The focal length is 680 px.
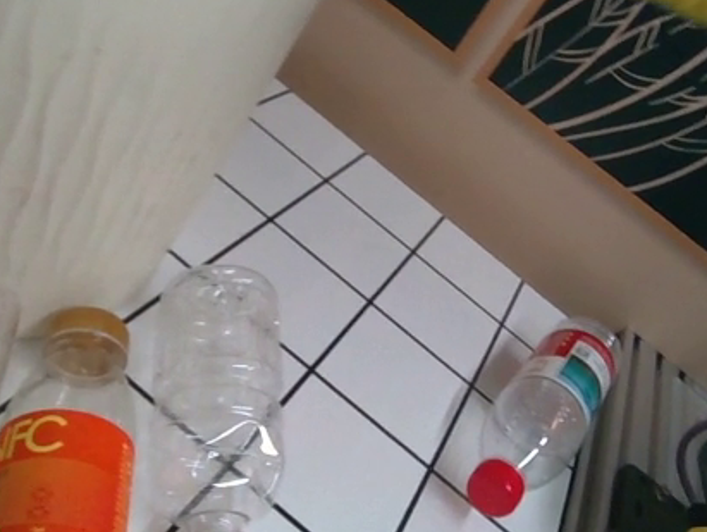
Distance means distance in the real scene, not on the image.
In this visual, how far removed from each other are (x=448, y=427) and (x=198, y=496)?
21.3 cm

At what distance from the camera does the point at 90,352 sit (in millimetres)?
324

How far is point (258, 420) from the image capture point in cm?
33.1

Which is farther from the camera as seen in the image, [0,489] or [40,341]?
[40,341]

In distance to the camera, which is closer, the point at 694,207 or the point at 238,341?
the point at 238,341

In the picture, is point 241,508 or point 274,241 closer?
point 241,508

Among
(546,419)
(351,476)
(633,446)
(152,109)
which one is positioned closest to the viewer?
(152,109)

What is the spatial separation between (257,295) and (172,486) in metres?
0.118

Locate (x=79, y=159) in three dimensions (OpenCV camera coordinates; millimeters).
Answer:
(-107, -42, 266)

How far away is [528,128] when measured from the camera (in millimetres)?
685

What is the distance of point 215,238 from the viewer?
0.481 m

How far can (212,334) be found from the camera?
1.193ft

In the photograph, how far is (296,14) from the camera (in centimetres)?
28.3

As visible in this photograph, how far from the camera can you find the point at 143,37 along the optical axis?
9.21 inches

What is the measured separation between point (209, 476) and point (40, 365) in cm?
10.1

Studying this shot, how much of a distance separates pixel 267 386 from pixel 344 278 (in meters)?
0.191

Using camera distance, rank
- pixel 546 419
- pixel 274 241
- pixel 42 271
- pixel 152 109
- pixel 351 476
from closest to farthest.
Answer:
pixel 152 109, pixel 42 271, pixel 351 476, pixel 546 419, pixel 274 241

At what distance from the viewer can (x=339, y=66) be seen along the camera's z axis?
0.732 m

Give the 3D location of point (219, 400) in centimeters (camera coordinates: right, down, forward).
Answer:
(-6.7, 6.7, 33.3)

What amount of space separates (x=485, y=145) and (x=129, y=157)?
0.492 metres

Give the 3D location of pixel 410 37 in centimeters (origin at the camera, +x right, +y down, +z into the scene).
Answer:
(5.6, -22.7, 69.5)

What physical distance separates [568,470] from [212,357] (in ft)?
0.984

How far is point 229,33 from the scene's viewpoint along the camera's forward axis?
254mm
